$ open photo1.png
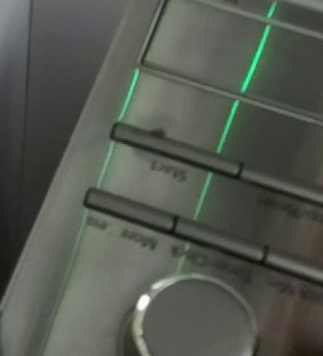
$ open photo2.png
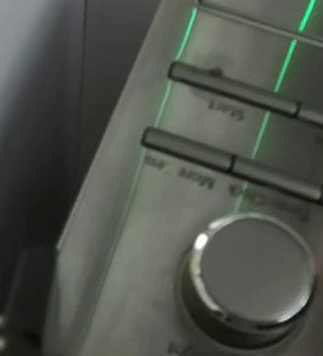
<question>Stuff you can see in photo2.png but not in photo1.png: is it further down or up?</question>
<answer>Down</answer>
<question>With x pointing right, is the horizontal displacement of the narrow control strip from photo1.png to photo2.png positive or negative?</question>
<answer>Positive</answer>
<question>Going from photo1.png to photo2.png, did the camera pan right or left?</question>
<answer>Left</answer>
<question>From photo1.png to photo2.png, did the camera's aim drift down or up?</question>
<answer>Down</answer>
